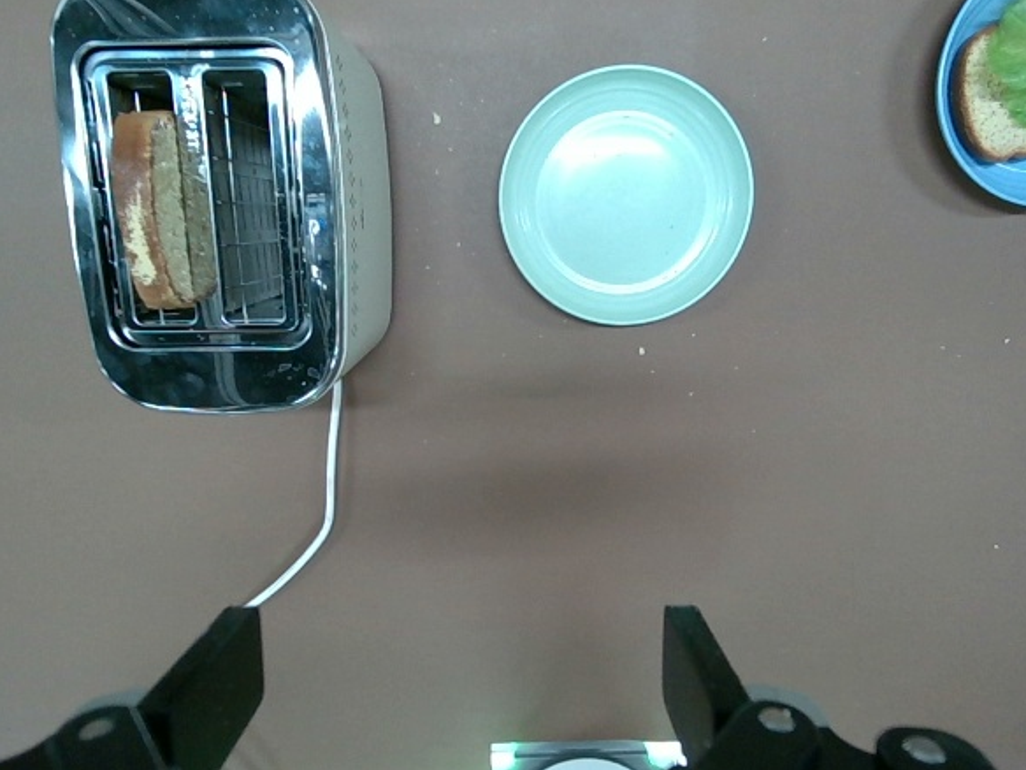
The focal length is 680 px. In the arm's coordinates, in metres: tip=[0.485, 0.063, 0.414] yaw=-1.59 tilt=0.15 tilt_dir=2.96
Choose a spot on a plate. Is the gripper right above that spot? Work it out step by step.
Plate: pixel (626, 188)
Spot straight below the gripper: (508, 319)
Error right in the image ≈ 0.097 m
Error up in the image ≈ 0.105 m
Image right, in the arm's axes = (cos(yaw), sin(yaw)) = (cos(-1.59), sin(-1.59)) = (-0.019, -1.000)
Image up, in the arm's axes = (-sin(yaw), cos(yaw)) = (1.000, -0.019)
Move = error right * image right + error up * image up = 0.097 * (-0.019, -1.000) + 0.105 * (1.000, -0.019) = (0.103, -0.099) m
Target = tip + move = (0.485, 0.063) + (0.103, -0.099) = (0.588, -0.036) m
Length of the move = sqrt(0.103^2 + (-0.099)^2) = 0.143 m
Lined up (within 0.02 m)? 0.143 >= 0.02, so no
